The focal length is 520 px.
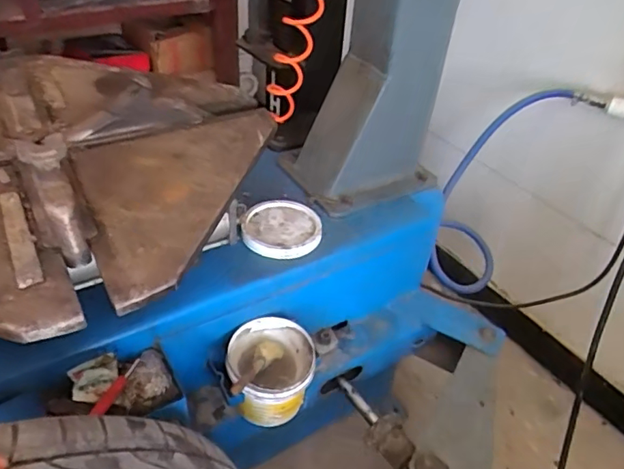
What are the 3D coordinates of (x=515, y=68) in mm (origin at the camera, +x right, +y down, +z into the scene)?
(519, -422, 1337)

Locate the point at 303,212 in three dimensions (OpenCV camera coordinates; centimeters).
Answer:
(-1.4, -3.5, 85.9)

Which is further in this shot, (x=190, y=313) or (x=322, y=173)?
(x=322, y=173)

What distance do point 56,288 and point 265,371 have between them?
1.210ft

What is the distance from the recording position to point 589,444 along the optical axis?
44.36 inches

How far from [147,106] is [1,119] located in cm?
19.0

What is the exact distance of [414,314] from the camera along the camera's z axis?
0.974 metres

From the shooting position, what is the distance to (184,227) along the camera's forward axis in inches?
21.30

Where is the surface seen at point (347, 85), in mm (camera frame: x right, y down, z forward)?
(61, -256, 906)

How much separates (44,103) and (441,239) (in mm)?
994

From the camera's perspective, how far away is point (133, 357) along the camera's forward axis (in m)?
0.678

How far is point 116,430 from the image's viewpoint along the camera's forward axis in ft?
1.629

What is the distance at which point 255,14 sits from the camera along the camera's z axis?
1.105m

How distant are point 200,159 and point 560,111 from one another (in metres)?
0.747

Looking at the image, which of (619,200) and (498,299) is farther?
(498,299)

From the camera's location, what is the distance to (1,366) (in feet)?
1.950

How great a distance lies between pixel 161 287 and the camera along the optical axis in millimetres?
476

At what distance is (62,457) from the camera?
43.7cm

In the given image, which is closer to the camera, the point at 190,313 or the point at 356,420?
the point at 190,313

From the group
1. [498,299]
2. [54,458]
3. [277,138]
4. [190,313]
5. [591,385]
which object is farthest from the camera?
[498,299]

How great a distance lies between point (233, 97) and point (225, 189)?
0.235 meters

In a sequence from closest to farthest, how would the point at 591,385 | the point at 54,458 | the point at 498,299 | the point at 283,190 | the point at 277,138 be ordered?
the point at 54,458 < the point at 283,190 < the point at 277,138 < the point at 591,385 < the point at 498,299

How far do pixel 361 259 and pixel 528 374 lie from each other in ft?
2.072
